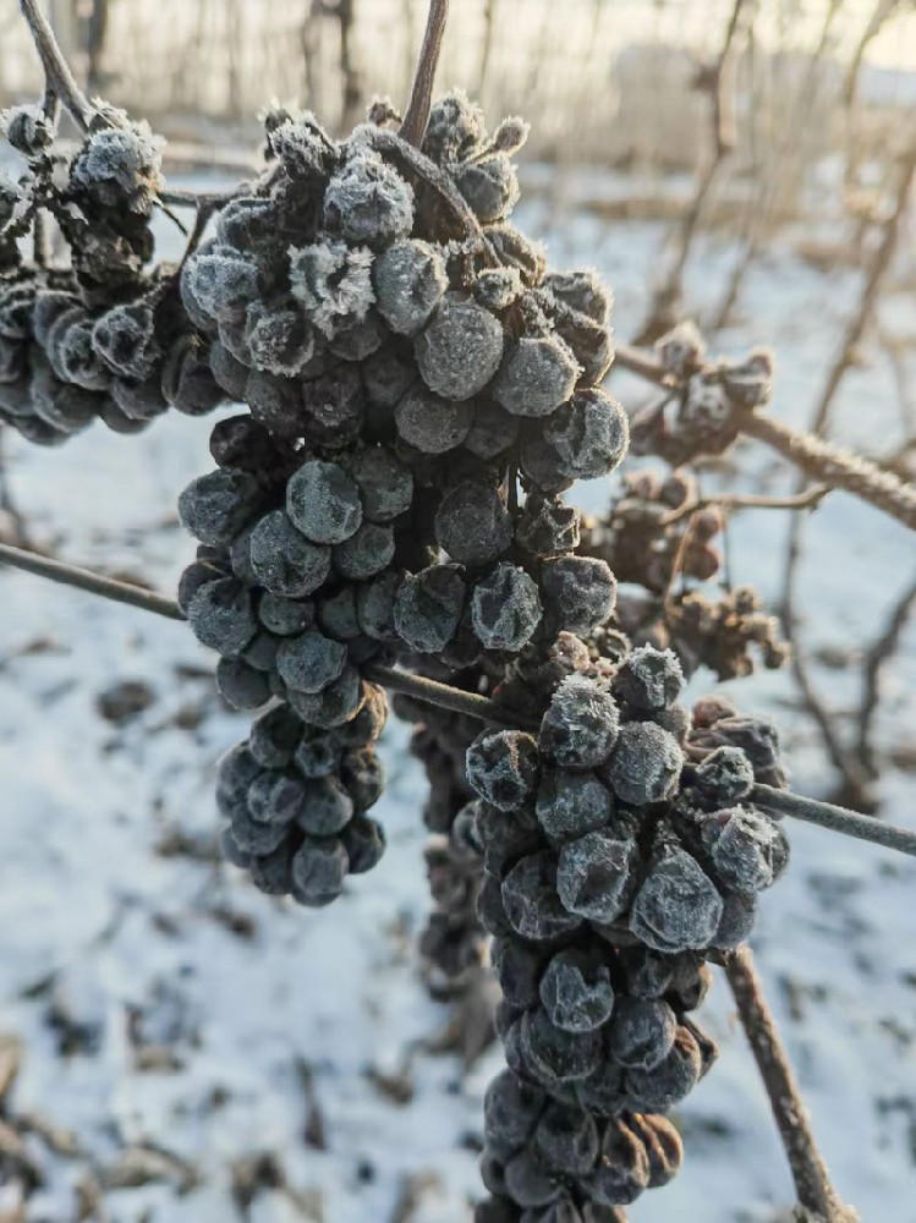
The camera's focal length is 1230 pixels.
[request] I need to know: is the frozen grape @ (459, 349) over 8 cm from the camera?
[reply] Yep.
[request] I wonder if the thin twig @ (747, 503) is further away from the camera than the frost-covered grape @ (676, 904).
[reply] Yep.
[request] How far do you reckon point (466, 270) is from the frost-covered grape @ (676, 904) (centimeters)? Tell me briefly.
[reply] About 8.8 cm, straight-line.
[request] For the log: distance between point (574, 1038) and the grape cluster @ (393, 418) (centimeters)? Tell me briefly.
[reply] Roughly 9.2 cm in a straight line.
